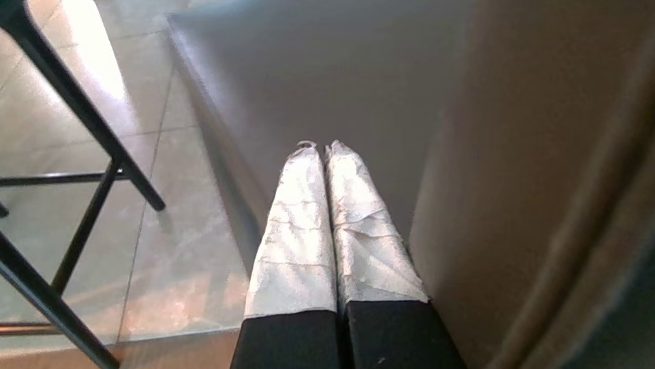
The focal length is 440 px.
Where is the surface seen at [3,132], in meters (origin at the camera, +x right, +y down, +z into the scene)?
(-0.953, -0.153, 1.207)

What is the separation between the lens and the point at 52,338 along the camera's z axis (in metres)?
0.763

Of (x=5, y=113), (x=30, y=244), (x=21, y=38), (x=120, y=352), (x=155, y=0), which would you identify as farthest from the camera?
(x=155, y=0)

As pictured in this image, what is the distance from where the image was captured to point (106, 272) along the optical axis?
858 millimetres

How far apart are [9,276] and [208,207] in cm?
46.3

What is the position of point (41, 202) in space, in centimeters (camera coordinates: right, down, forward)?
(-69.1, 4.4, 100.2)

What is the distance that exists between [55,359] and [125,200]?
372 millimetres

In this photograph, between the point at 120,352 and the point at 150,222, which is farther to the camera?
the point at 150,222

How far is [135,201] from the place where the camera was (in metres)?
0.989

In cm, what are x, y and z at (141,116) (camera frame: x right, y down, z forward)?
(-53.0, -19.3, 121.2)

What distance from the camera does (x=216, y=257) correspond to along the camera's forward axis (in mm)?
869

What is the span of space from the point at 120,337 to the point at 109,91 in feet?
2.779

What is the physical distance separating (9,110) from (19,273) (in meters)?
1.009

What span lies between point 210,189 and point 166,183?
11.7 cm

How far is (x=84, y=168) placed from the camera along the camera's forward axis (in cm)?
108.2

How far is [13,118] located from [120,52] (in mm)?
413

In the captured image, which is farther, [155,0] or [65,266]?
[155,0]

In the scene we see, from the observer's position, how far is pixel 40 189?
3.385 ft

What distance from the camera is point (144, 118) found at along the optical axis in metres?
1.206

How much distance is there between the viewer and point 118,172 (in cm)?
85.2

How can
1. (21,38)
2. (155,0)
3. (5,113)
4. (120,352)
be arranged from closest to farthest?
(21,38) → (120,352) → (5,113) → (155,0)

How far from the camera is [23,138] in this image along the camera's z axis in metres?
1.181
